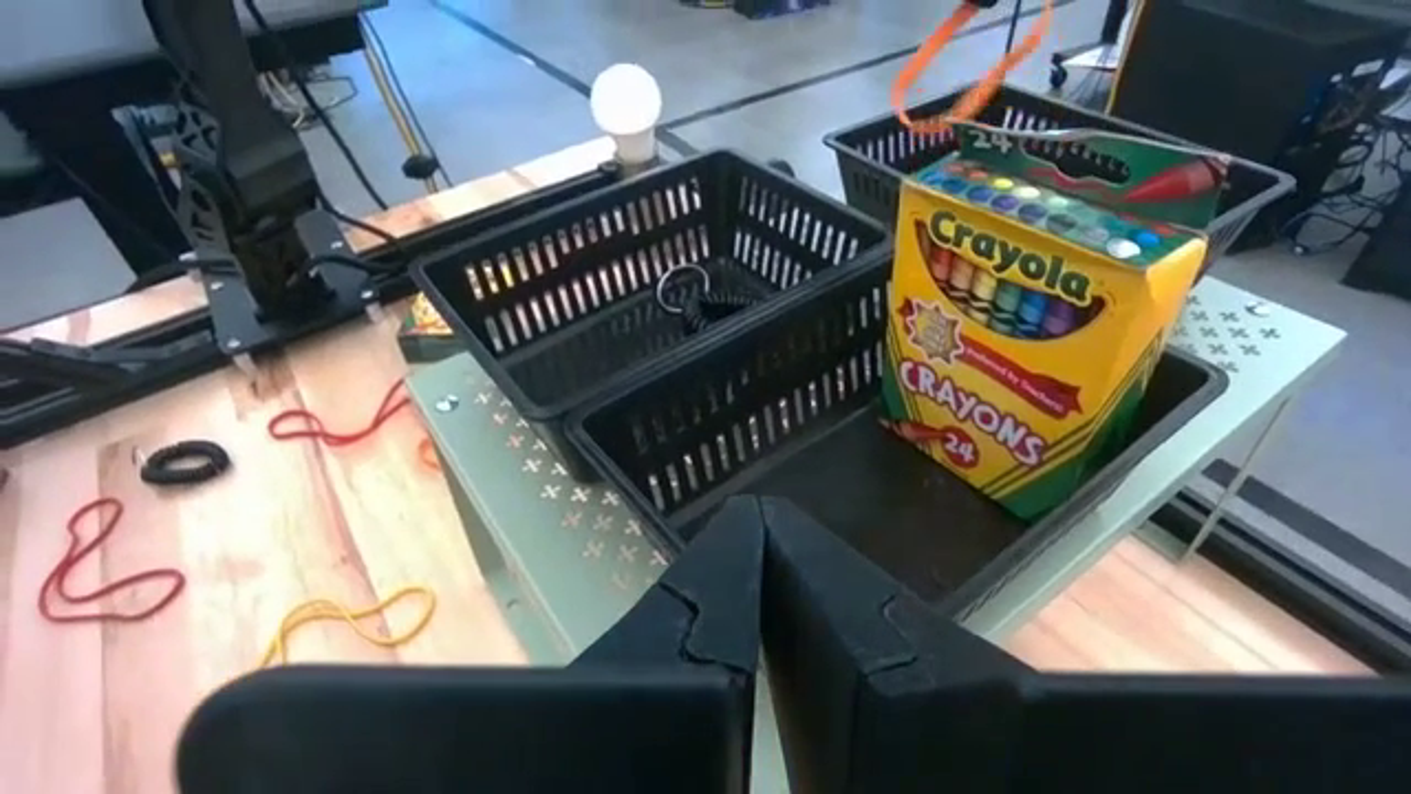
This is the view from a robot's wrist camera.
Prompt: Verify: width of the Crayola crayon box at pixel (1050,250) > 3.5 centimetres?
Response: yes

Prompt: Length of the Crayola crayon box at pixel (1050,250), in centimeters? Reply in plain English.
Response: It measures roughly 10.8 centimetres.

